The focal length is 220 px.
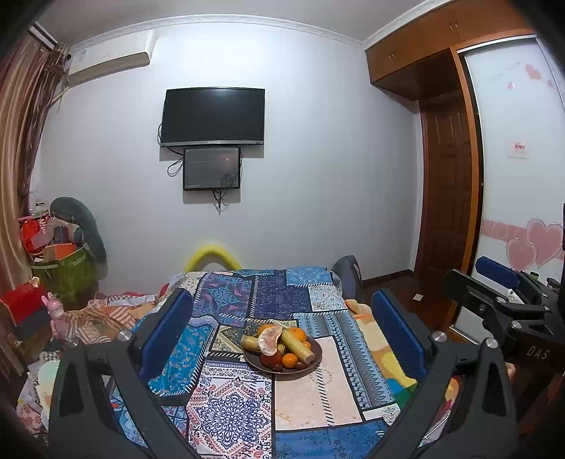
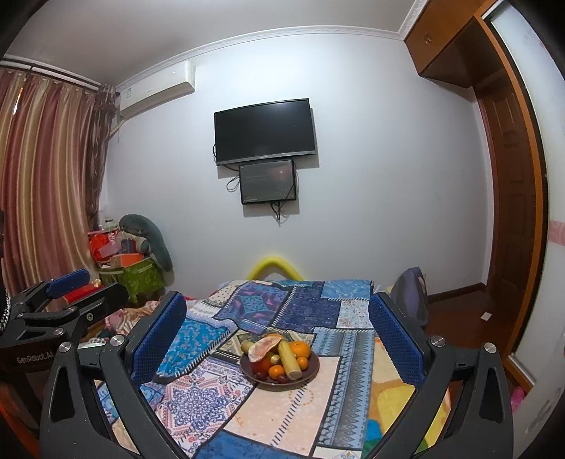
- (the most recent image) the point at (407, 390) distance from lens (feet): 1.0
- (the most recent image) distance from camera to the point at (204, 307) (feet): 2.5
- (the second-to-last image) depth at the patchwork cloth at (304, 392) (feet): 1.2
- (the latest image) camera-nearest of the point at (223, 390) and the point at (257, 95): point at (223, 390)
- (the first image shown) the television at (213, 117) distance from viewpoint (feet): 4.3
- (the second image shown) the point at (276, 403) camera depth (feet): 1.2
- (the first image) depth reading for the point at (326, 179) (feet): 5.6
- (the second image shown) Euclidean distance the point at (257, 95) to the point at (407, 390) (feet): 6.2
